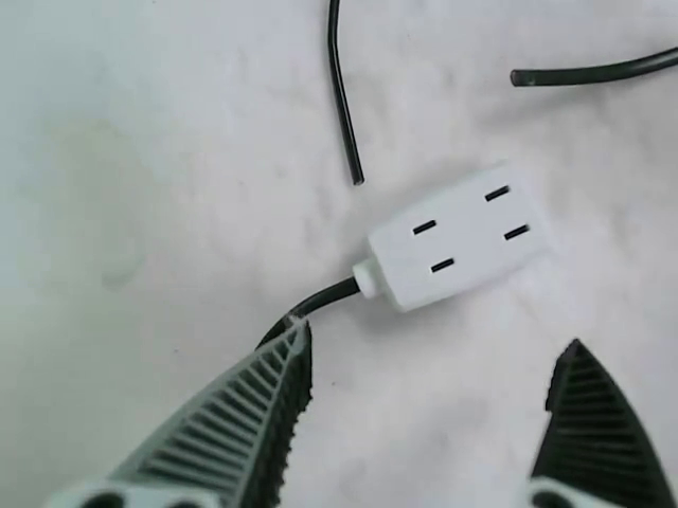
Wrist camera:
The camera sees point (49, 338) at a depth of 0.172 meters.
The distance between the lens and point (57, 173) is 0.175 meters.
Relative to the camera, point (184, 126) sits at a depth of 0.167 meters.
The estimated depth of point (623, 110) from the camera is 0.143 meters.
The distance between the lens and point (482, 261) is 0.130 meters.
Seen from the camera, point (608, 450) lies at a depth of 0.084 meters.
